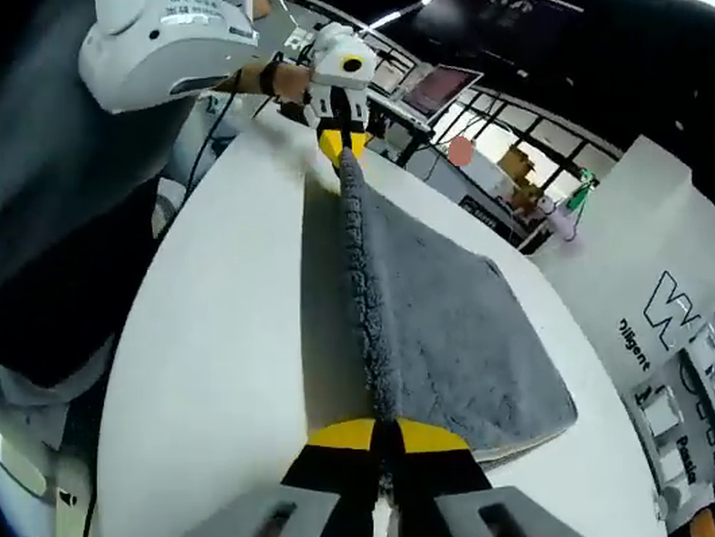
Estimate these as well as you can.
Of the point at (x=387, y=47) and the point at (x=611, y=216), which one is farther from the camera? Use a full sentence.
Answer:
Between the point at (x=611, y=216) and the point at (x=387, y=47), the greater distance from the camera belongs to the point at (x=387, y=47).
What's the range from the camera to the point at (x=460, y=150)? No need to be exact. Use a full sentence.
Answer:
From the viewpoint of this photo, the point at (x=460, y=150) is 229 cm away.
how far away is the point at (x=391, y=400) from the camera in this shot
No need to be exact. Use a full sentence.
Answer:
Along the camera's viewing axis, the point at (x=391, y=400) is 12 cm out.
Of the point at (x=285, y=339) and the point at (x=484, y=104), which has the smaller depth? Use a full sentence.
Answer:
Of the two, the point at (x=285, y=339) and the point at (x=484, y=104), the one nearest the camera is the point at (x=285, y=339).
